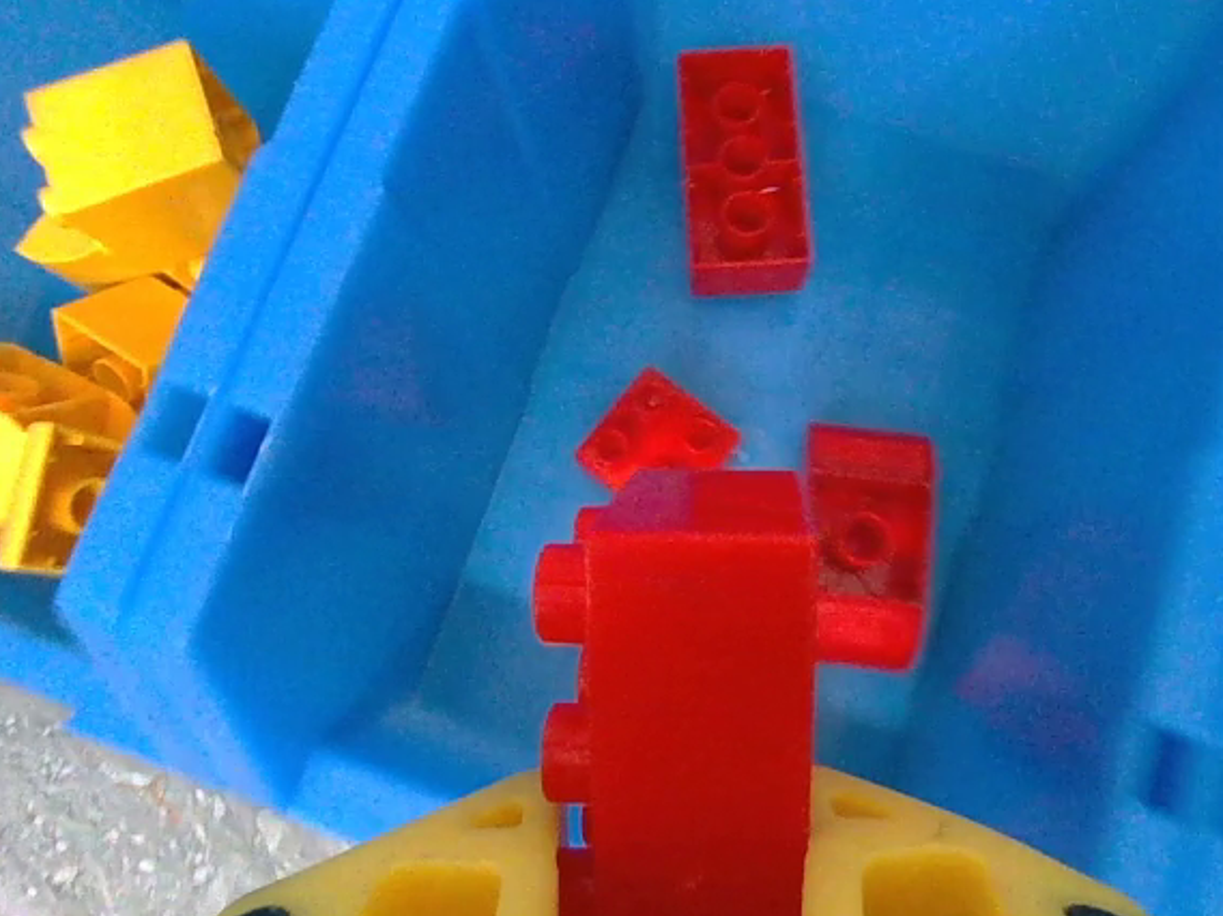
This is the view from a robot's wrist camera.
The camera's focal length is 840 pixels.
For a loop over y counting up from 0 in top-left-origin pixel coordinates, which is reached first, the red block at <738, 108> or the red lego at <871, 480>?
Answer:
The red block
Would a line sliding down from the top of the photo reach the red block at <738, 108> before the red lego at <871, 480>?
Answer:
Yes
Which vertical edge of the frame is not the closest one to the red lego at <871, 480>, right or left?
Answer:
Left
